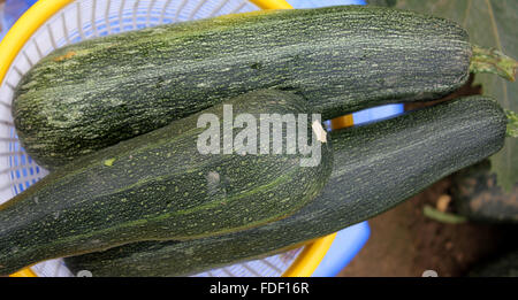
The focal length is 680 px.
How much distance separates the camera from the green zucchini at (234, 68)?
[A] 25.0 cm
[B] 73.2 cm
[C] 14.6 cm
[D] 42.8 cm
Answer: [D]
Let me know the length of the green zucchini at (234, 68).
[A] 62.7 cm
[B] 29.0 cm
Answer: [B]
